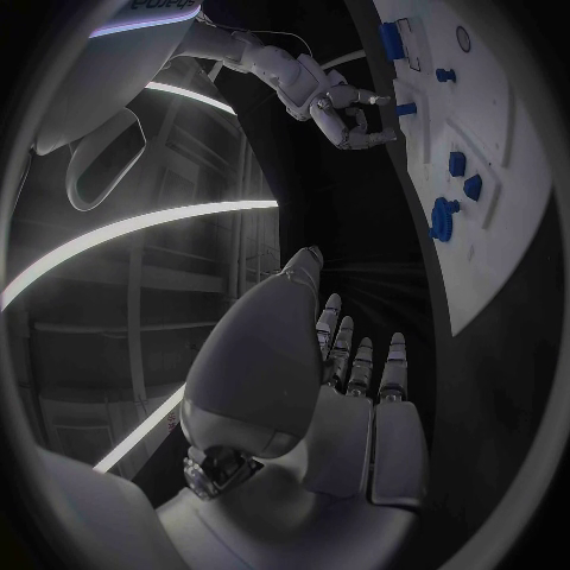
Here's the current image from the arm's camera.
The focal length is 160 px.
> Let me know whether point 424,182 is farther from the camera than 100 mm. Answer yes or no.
Yes
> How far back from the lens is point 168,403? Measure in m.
About 1.157 m.
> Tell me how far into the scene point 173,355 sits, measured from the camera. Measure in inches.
Looks like 80.5 in.
